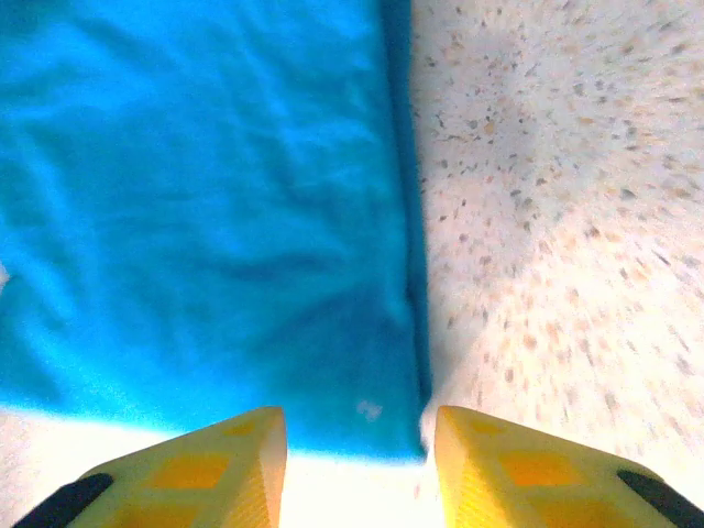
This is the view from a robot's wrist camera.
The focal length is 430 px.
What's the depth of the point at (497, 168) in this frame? The point at (497, 168) sits about 14 cm away.
